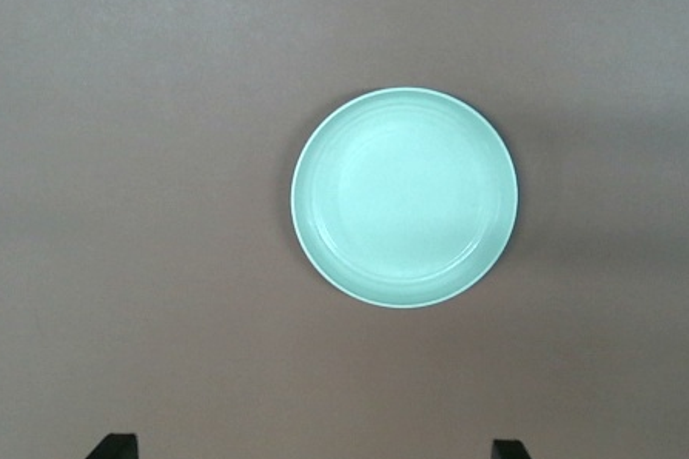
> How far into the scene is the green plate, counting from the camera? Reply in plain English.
The green plate is at a depth of 22 in.
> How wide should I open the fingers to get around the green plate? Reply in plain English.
To fit around the green plate, the fingers should spread 8 in.
